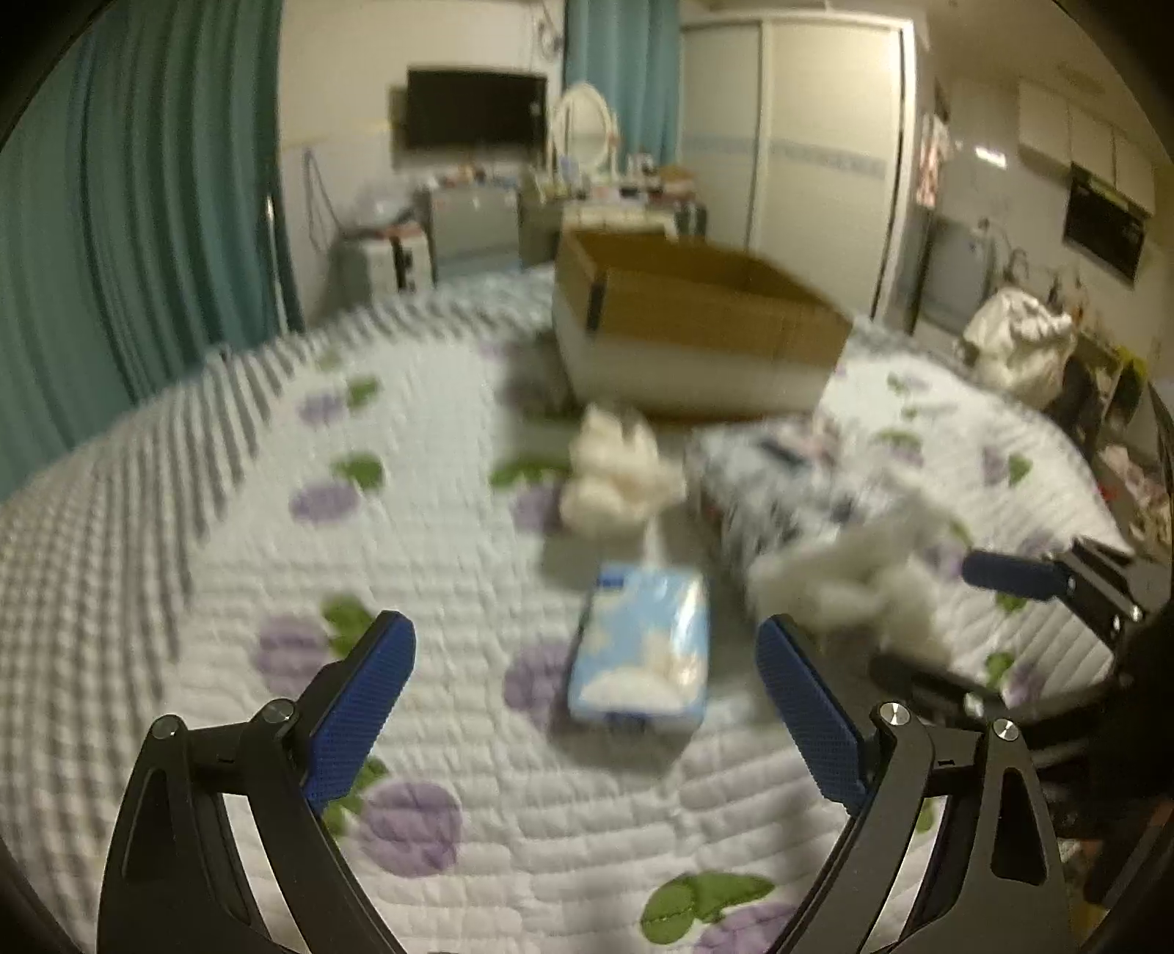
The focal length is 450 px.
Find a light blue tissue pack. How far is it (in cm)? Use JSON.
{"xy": [638, 652], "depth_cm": 16.8}
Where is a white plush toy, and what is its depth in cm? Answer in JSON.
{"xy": [615, 468], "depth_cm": 22.6}
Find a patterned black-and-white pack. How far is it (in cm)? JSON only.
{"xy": [772, 478], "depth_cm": 19.1}
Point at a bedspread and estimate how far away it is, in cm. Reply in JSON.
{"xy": [221, 558], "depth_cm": 20.5}
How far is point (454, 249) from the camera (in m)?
1.554
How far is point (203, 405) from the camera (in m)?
0.297
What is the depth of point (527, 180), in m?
1.814
